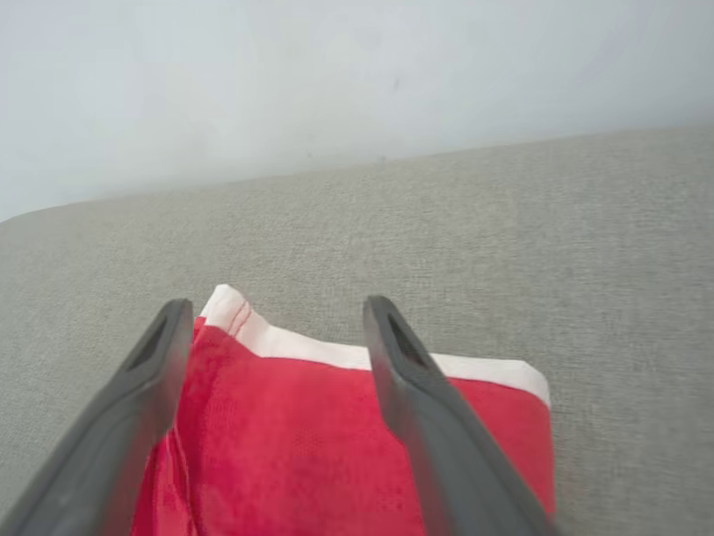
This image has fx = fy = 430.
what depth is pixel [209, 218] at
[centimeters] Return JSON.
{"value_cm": 36}
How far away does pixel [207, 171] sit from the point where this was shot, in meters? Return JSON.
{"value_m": 0.58}
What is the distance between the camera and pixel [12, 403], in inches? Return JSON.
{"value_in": 10}
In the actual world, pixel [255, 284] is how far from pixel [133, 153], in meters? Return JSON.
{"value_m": 0.43}
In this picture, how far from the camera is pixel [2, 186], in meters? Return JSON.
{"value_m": 0.69}
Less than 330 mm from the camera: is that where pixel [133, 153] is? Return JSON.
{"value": false}
